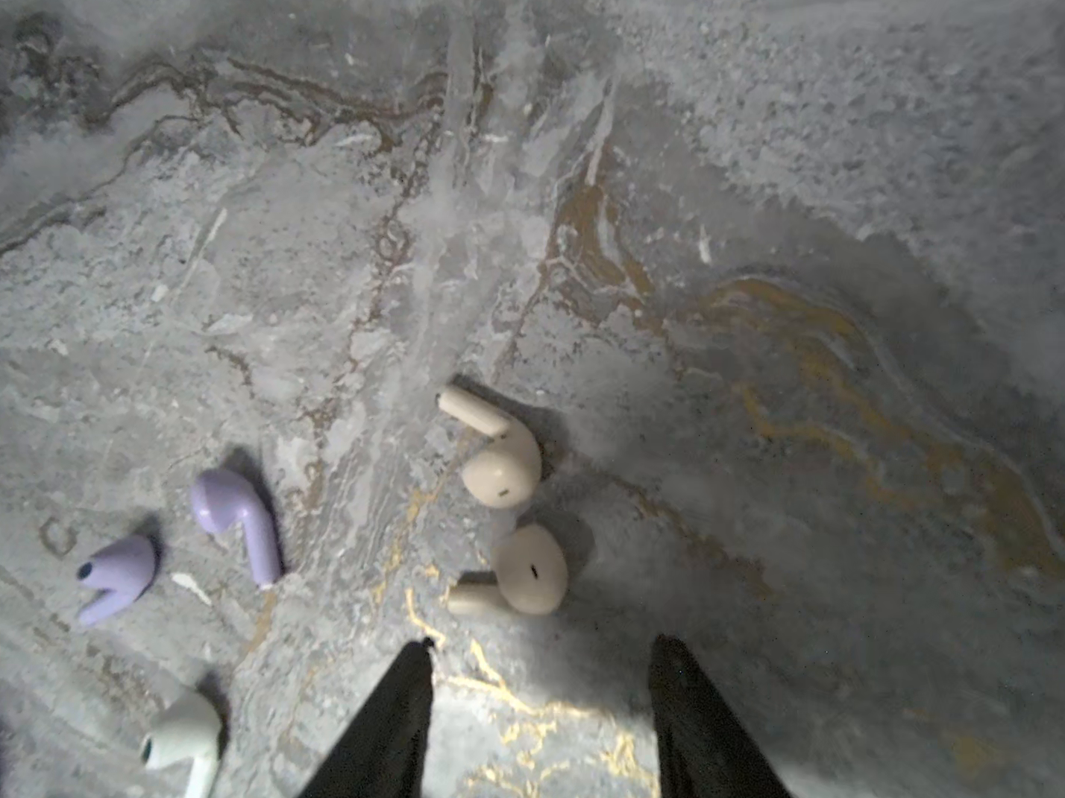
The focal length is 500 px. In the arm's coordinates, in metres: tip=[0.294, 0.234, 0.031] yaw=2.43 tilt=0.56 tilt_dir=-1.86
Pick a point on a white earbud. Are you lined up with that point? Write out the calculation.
White earbud: pixel (188, 741)
Where the gripper would land: (560, 620)
Error right in the picture ~ -0.096 m
Error up in the picture ~ -0.034 m
Picture right, in the arm's axes = (cos(yaw), sin(yaw)) = (cos(2.43), sin(2.43)) = (-0.757, 0.653)
Picture up, in the arm's axes = (-sin(yaw), cos(yaw)) = (-0.653, -0.757)
Move = error right * picture right + error up * picture up = -0.096 * (-0.757, 0.653) + (-0.034) * (-0.653, -0.757) = (0.095, -0.037) m
New position = tip + move = (0.294, 0.234) + (0.095, -0.037) = (0.389, 0.197) m
Distance to move = sqrt(0.095**2 + (-0.037)**2) = 0.102 m
Lined up (within 0.02 m)? 0.102 >= 0.02, so no
